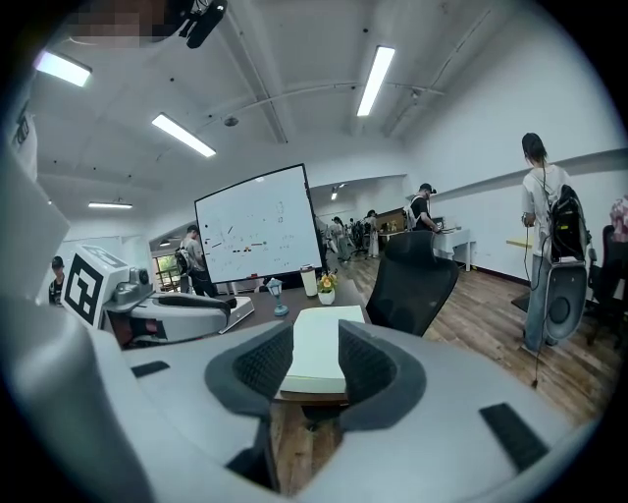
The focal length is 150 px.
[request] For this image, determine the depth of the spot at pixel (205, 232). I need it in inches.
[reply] 50.8 inches from the camera.
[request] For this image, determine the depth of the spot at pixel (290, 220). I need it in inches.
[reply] 47.0 inches from the camera.
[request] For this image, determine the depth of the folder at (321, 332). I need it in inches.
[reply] 16.8 inches from the camera.
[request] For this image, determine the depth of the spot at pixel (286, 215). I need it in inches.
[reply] 47.0 inches from the camera.
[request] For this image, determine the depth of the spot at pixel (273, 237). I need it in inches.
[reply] 48.2 inches from the camera.
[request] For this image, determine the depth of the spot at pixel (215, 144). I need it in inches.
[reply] 107.6 inches from the camera.
